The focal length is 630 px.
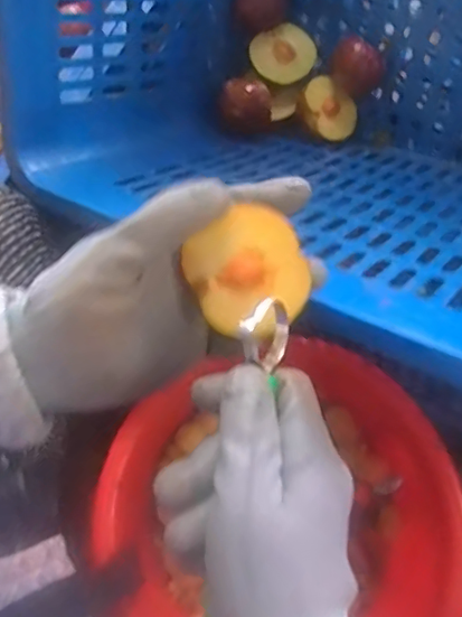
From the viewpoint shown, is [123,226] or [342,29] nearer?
[123,226]

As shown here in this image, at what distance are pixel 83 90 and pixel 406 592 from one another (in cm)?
48.0

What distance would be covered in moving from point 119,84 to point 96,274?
0.29 metres

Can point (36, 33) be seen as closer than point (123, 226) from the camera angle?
No

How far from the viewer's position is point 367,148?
0.58 metres

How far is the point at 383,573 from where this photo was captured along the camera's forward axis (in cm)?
59.1

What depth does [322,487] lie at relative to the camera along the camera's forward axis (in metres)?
0.25

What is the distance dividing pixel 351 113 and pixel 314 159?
8.1cm

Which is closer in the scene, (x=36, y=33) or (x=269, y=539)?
(x=269, y=539)

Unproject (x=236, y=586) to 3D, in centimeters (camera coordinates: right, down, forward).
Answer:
(0.2, 10.0, 23.6)

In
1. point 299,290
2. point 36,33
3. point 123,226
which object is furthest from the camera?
point 36,33

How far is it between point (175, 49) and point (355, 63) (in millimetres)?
166

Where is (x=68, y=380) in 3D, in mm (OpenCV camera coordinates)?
(-70, 31, 276)

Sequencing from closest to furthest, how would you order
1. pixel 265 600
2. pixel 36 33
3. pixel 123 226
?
pixel 265 600, pixel 123 226, pixel 36 33

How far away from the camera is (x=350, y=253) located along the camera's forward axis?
15.02 inches

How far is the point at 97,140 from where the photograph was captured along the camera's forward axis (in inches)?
18.93

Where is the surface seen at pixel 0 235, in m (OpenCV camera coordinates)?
(-0.146, -0.047, 0.398)

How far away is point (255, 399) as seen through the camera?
0.26 meters

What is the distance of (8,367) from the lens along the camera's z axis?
0.27 meters

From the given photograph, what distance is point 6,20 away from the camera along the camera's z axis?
400 millimetres

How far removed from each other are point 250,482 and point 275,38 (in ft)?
1.51

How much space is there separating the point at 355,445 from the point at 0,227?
14.87 inches

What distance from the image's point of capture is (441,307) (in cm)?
33.1
